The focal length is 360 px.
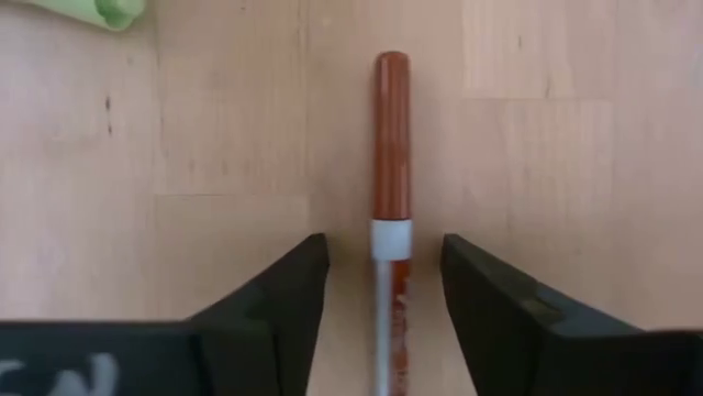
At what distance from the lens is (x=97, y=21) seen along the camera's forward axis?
0.274 feet

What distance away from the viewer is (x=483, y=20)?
89 mm

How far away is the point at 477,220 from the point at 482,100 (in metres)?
0.031

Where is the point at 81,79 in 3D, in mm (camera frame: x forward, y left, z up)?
(88, 68, 30)

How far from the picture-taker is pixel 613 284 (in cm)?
9.3

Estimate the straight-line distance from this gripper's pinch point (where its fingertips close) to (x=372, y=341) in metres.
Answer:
0.025

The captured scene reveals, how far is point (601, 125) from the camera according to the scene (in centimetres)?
9.1

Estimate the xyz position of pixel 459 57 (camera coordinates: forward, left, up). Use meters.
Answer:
(0.090, -0.027, 0.036)

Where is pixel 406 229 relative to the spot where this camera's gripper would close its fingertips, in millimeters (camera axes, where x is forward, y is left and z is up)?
(-23, -3, 11)

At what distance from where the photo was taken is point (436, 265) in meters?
0.093

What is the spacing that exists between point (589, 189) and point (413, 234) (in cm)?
4.7

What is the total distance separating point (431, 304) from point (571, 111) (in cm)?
6.2

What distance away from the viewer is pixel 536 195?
0.302 ft

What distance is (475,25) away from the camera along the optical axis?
0.293ft

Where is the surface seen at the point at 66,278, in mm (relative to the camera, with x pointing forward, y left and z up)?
(91, 74, -20)

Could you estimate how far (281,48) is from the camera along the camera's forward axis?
3.50 inches

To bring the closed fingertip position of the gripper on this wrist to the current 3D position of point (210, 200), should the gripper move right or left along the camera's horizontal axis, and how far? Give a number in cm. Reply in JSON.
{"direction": "left", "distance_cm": 4.7}

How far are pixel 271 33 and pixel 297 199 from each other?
1.65 inches

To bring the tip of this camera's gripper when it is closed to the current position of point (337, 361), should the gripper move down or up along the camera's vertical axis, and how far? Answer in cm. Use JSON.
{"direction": "down", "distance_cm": 2.4}

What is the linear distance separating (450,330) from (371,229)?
1.38 inches

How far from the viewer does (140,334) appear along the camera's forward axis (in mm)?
30
